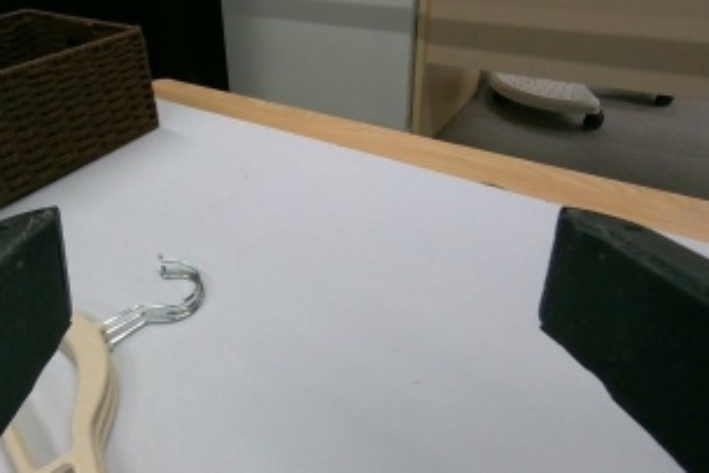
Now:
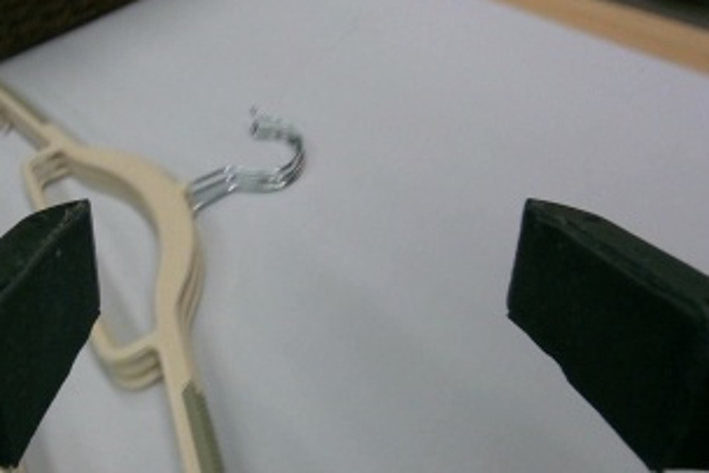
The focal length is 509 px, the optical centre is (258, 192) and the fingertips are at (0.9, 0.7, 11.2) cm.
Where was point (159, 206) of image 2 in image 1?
[78, 342]
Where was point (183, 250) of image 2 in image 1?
[98, 377]
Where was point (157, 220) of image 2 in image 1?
[76, 354]
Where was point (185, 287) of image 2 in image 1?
[99, 409]
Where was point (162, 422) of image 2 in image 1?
out of view
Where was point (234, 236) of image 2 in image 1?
[145, 363]
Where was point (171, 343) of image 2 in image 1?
[85, 458]
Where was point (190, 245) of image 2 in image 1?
[104, 372]
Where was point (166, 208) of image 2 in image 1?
[84, 343]
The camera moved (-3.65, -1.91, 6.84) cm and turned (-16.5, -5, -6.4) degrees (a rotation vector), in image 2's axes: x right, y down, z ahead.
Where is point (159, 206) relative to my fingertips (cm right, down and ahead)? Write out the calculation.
In image 1: (78, 342)
Lens distortion: small
Corrected for the turn = (78, 342) rotated by (16.5, 5, 6.4) degrees = (126, 173)
Parallax in x = 126 - 159 = -33 px
Pixels from centre = 126 - 258 = -132 px
Depth = (focal length * move right - pixels from centre * move ahead) / parallax = (509 * (-3.65) - (-132) * 6.84) / (-33) = (-1857.85 - (-902.88)) / (-33) = -954.97 / (-33) = 28.9 cm
Right of the camera = (x - centre x) * depth / focal length = (159 - 258) * 28.9 / 509 = -5.6 cm
Down from the camera = (y - centre y) * depth / focal length = (206 - 192) * 28.9 / 509 = 0.8 cm
From the fingertips = (right, down, depth) - fingertips = (-5.6, 0.8, 28.9) - (0.9, 0.7, 11.2) = (-6.5, 0.1, 17.7) cm
Between the fingers? no
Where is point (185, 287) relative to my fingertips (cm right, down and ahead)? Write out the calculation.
In image 1: (99, 409)
Lens distortion: small
Corrected for the turn = (99, 409) rotated by (16.5, 5, 6.4) degrees = (143, 234)
Parallax in y = 234 - 287 = -53 px
Pixels from centre = 234 - 192 = 42 px
Depth = (focal length * move down - pixels from centre * move ahead) / parallax = (509 * (-1.91) - 42 * 6.84) / (-53) = (-972.19 - 287.28) / (-53) = -1259.47 / (-53) = 23.8 cm
Right of the camera = (x - centre x) * depth / focal length = (185 - 258) * 23.8 / 509 = -3.4 cm
Down from the camera = (y - centre y) * depth / focal length = (287 - 192) * 23.8 / 509 = 4.4 cm
From the fingertips = (right, down, depth) - fingertips = (-3.4, 4.4, 23.8) - (0.9, 0.7, 11.2) = (-4.3, 3.7, 12.6) cm
Between the fingers? no
